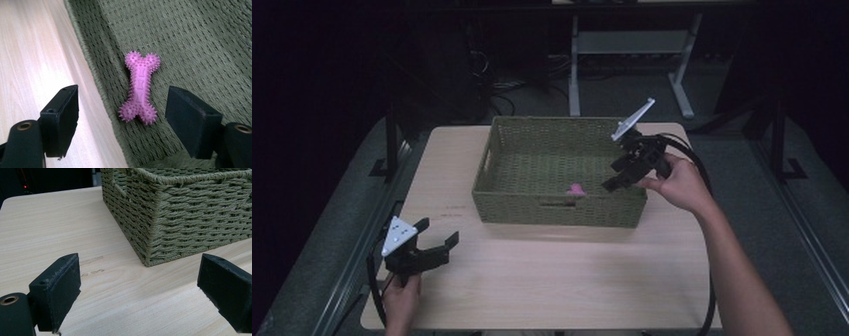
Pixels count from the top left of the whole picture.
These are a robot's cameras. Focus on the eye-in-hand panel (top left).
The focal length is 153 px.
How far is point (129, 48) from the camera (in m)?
0.29
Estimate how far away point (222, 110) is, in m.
0.24
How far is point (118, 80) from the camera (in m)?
0.27
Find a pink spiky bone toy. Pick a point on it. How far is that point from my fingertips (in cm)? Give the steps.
Where the fingertips would meet: at (119, 92), depth ≈ 11.2 cm
Pink spiky bone toy: at (141, 87), depth ≈ 23.5 cm
Forward = object depth - fingertip depth = 23.5 - 11.2 = 12.3 cm
Right of the fingertips ≈ 4.3 cm
Down from the fingertips ≈ -0.1 cm
Distance = √(forward² + right² + down²) = √(12.3² + 4.3² + (-0.1)²) = 13.0 cm
